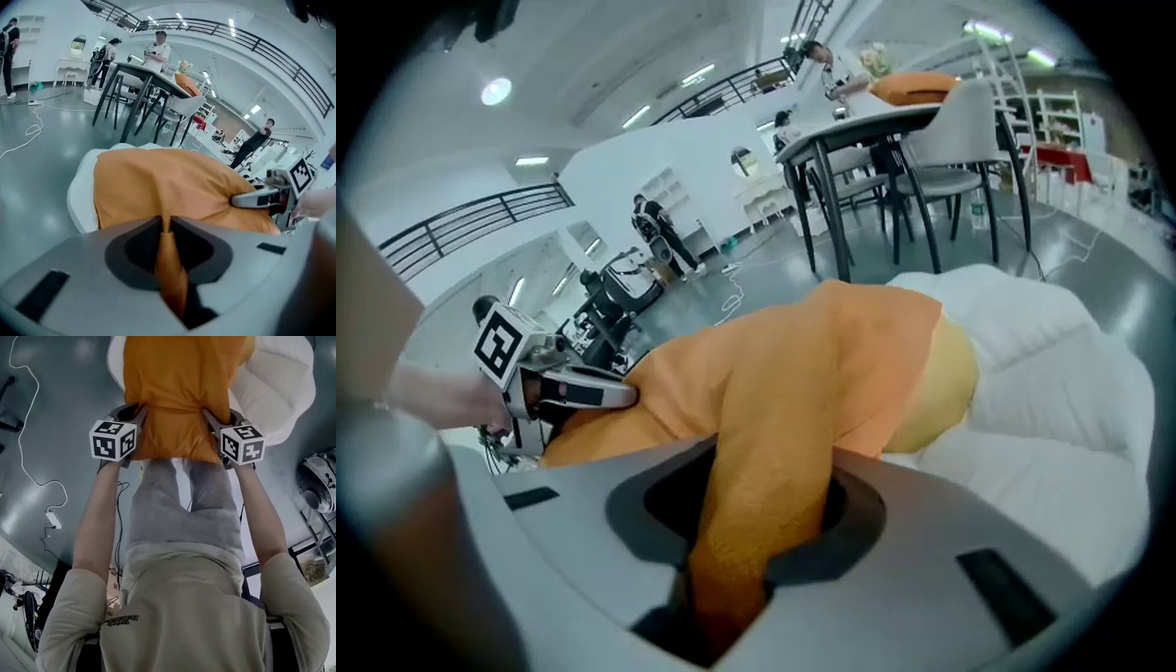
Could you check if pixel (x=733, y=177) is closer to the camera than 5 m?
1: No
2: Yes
2
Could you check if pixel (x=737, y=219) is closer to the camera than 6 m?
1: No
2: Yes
2
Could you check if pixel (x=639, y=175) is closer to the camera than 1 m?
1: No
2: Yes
1
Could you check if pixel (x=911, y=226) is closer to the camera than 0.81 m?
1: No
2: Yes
1
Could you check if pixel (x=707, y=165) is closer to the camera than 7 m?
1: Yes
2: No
1
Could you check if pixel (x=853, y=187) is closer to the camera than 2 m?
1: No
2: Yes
2
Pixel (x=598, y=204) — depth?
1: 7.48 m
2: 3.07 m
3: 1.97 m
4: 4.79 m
2
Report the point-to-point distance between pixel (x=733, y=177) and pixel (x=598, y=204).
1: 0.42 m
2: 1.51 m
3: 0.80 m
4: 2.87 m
4
